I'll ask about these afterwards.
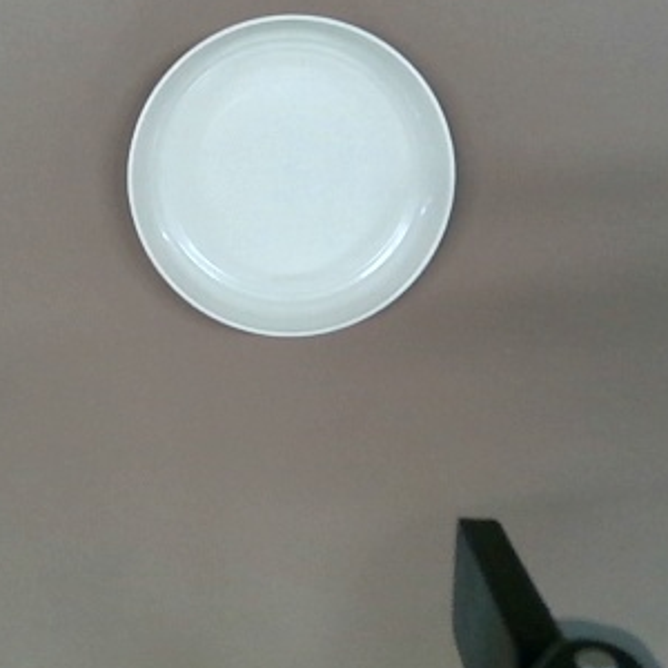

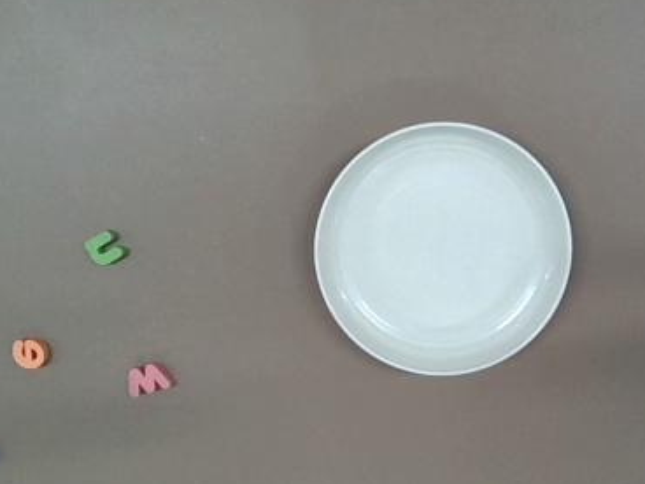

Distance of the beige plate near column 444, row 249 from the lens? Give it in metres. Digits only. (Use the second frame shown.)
0.539
